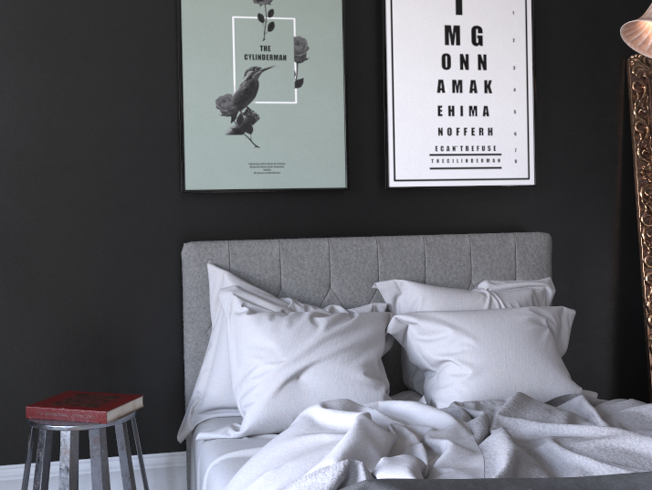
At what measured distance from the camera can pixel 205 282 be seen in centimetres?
358

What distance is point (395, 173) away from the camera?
3893 millimetres

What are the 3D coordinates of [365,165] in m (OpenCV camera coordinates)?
(0.19, -0.39, 3.91)

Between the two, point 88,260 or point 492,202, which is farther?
point 492,202

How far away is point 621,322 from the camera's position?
4265mm

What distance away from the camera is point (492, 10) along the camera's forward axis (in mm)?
3984

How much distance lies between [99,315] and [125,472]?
2.90 ft

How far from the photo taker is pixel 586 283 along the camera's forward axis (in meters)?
4.21

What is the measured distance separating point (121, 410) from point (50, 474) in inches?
33.2

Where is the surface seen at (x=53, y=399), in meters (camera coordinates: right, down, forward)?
(-1.06, 0.60, 3.12)

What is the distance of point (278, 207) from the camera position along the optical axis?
3813mm

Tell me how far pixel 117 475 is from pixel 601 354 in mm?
2478

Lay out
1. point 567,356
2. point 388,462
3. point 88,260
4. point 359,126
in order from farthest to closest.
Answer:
point 567,356 > point 359,126 > point 88,260 > point 388,462

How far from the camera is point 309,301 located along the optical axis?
3.68m

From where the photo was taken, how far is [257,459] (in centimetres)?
245

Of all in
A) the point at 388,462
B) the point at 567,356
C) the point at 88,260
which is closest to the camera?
the point at 388,462

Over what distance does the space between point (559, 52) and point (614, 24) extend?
0.35 meters

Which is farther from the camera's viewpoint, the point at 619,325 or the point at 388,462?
the point at 619,325

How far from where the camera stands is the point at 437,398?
328 cm

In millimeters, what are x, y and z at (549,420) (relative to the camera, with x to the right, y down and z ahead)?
(751, 592, 2781)

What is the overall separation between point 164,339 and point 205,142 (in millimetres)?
924

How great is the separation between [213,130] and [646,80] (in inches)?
88.3
